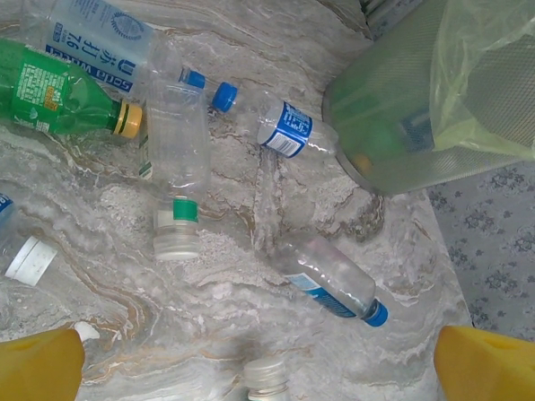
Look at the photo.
Input: With depth held fixed, what translation aligns the gripper with the green bottle at [41, 85]? In m, please. Digits only. Count right and down as positive.
Output: -0.16, -0.05
Input: Give me the fingertip distance to the blue-capped bottle at [328, 280]. In m, please. Digits only.
Output: 0.29
Input: Based on this wrist cam shot, is the bin at [391, 135] left of where the TCP is now?
Output: no
Input: What's the remaining forward stroke to the bin at [391, 135]? In m, please. Digits only.
Output: 0.37
Input: How far in front of the tool tip does the green bottle at [41, 85] sit along the tool axis, ignoring sideways offset? In m, please. Digits only.
Output: 0.20
